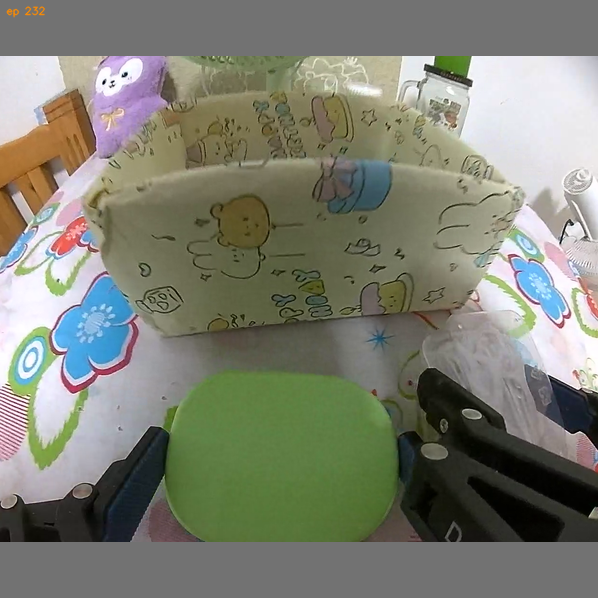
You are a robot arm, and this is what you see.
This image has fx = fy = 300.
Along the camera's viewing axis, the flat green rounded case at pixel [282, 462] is 9.3 cm out.
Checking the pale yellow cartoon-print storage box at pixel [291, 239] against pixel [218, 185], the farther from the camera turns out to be the pale yellow cartoon-print storage box at pixel [291, 239].
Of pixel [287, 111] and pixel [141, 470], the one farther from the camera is pixel [287, 111].
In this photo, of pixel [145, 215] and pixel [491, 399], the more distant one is pixel [491, 399].
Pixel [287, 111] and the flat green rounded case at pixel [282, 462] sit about 23.1 cm from each other.
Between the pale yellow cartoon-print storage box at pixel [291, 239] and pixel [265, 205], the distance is 1.9 cm.
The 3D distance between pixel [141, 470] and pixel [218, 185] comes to 9.6 cm.
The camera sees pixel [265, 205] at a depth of 9.6 cm.
